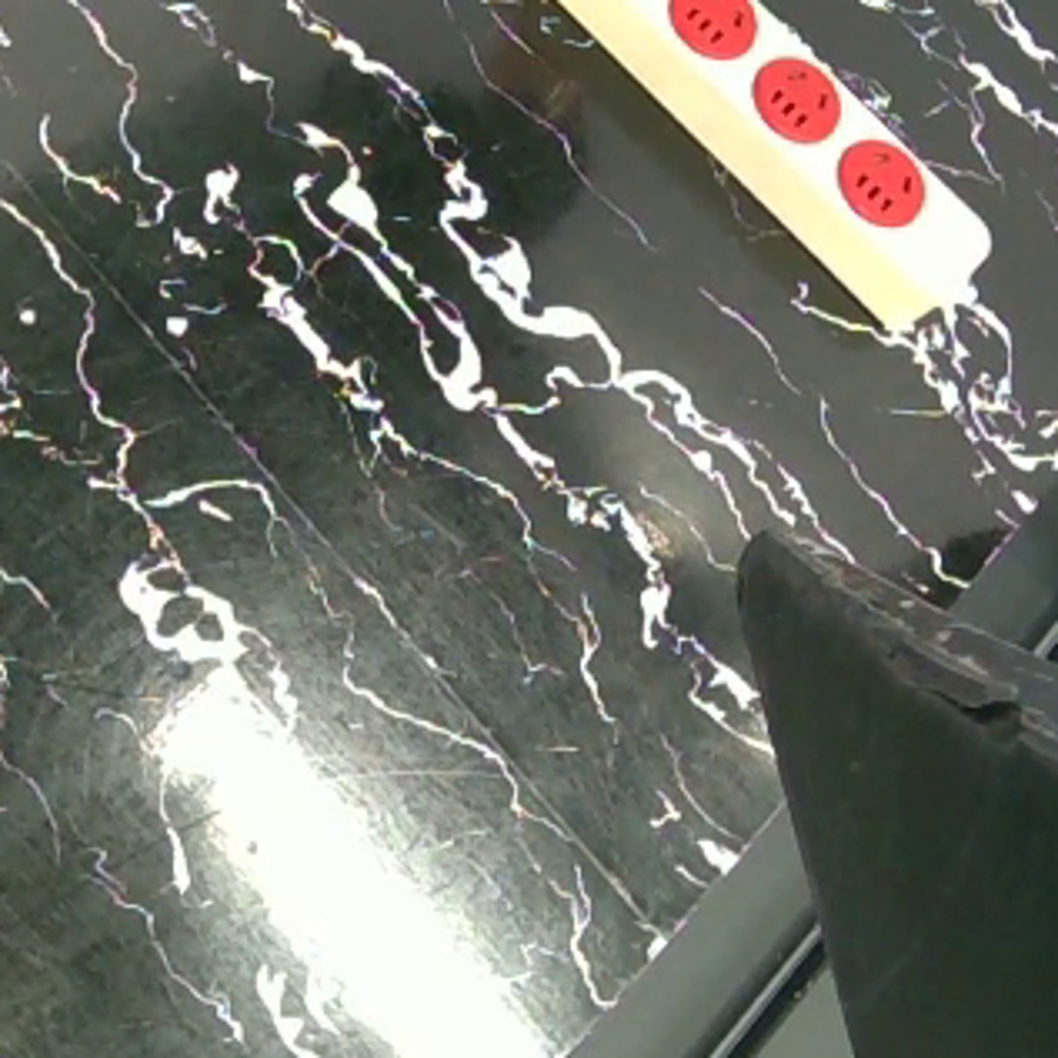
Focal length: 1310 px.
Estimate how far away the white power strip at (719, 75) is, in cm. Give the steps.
Real span ≈ 5.2 cm
Edge pixels: (679, 116), (775, 20)
Apparent span = √((775 - 679)² + (116 - 20)²) = 136 px
Distance = focal length · real span / apparent span = 1310 · 5.2 / 136 = 50.1 cm
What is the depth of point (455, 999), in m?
0.39
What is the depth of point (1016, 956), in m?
0.09
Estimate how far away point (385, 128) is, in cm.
48.1
